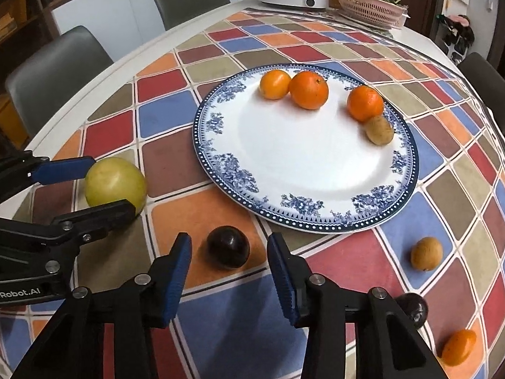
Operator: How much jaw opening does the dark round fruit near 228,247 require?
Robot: It measures about 3 centimeters.
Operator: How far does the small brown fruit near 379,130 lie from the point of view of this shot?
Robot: 16 centimeters.
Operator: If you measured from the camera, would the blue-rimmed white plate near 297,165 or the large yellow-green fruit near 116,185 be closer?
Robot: The large yellow-green fruit is closest.
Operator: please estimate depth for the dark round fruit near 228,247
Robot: Depth: 12 centimeters.
